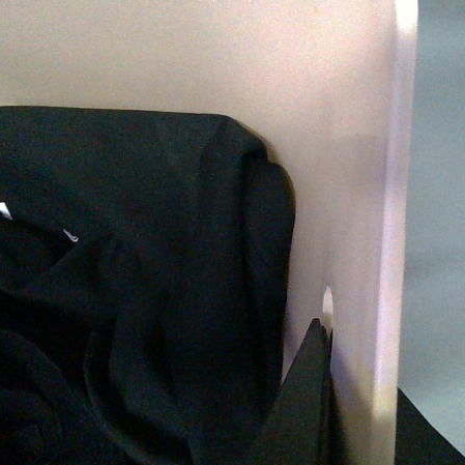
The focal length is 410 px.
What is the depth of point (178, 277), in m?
0.19
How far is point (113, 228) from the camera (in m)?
0.20
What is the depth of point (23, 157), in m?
0.21
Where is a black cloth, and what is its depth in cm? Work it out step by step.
Location: (134, 255)
Endpoints: (110, 439), (126, 111)
Size in pixels = √((126 - 110)² + (439 - 111)²) = 328 px
Real size ≈ 15.3 cm
Depth = focal length · real size / size in pixels = 410 · 15.3 / 328 = 19.1 cm
